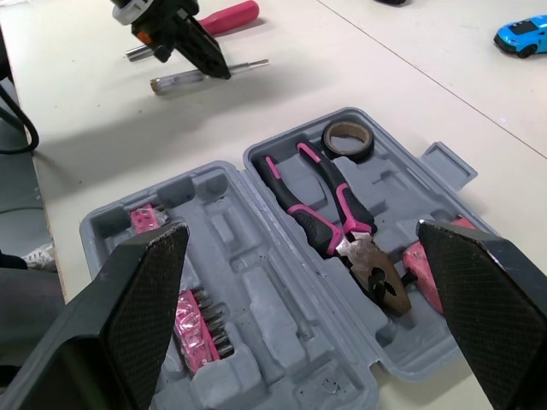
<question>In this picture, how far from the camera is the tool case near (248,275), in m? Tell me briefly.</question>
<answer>The camera sees the tool case near (248,275) at a depth of 0.221 m.</answer>
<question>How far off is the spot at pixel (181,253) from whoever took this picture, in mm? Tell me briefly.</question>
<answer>The spot at pixel (181,253) is at a depth of 98 mm.</answer>
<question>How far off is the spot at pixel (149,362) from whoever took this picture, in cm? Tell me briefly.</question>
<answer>Looking through the camera, the spot at pixel (149,362) is about 7.1 cm away.</answer>
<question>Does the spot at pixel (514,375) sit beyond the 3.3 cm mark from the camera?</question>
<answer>yes</answer>
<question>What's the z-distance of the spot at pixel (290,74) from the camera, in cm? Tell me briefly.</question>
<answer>Along the camera's viewing axis, the spot at pixel (290,74) is 36.6 cm out.</answer>
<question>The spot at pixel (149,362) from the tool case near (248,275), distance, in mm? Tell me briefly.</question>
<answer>The spot at pixel (149,362) and the tool case near (248,275) are 151 mm apart.</answer>
